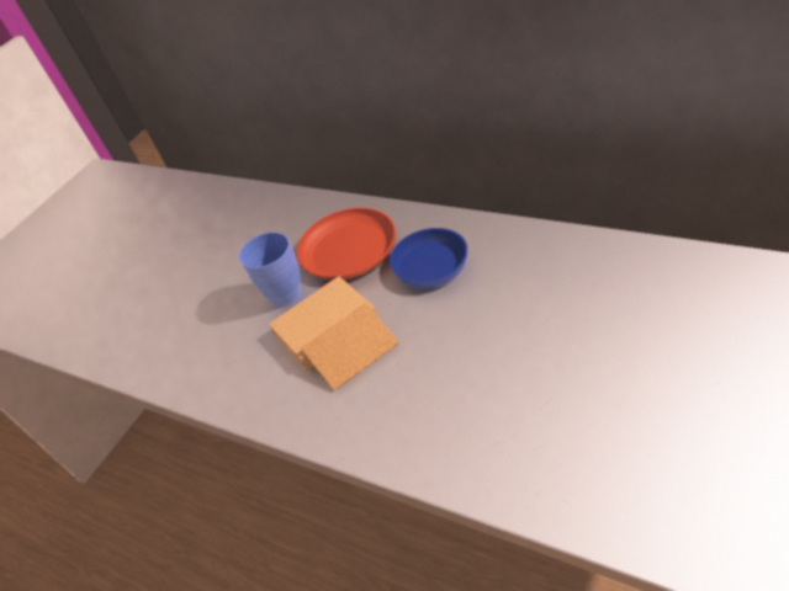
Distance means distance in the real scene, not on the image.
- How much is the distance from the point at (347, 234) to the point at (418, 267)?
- about 6.8 inches
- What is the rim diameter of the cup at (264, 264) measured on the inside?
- about 3.1 inches
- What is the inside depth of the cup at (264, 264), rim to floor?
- about 3.8 inches
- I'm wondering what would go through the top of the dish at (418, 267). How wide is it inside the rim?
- about 4.7 inches
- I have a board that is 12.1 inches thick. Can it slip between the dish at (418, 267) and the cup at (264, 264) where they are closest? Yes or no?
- no
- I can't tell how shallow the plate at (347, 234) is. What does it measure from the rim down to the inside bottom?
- about 0.8 inches
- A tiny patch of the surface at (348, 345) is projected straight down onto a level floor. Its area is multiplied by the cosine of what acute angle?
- about 25°
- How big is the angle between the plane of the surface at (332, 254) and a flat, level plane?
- about 0°
